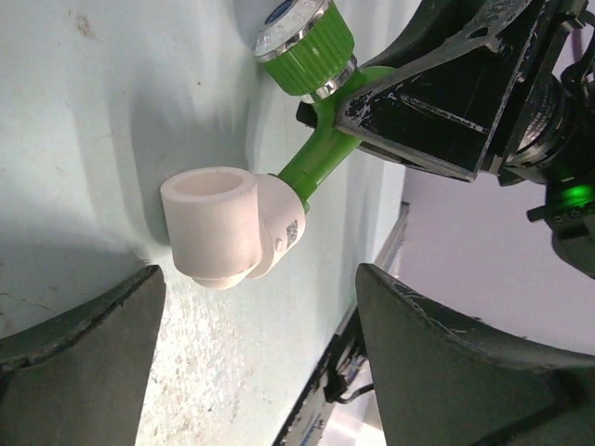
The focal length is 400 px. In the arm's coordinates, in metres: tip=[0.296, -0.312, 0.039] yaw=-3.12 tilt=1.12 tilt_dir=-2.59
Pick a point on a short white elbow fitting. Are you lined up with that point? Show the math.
Short white elbow fitting: at (234, 211)
Going straight down, the gripper lands at: (254, 271)
Gap right in the image ≈ -0.009 m
Gap up in the image ≈ 0.026 m
Image right, in the arm's axes = (cos(yaw), sin(yaw)) = (cos(-3.12), sin(-3.12)) = (-1.000, -0.022)
Image up, in the arm's axes = (-sin(yaw), cos(yaw)) = (0.022, -1.000)
Move = gap right × image right + gap up × image up = -0.009 × (-1.000, -0.022) + 0.026 × (0.022, -1.000) = (0.010, -0.026) m
Target = tip + move = (0.296, -0.312) + (0.010, -0.026) = (0.306, -0.338) m
Distance to move = √(0.010² + (-0.026)²) = 0.028 m
Lined up (within 0.02 m)? 0.028 ≥ 0.02, so no
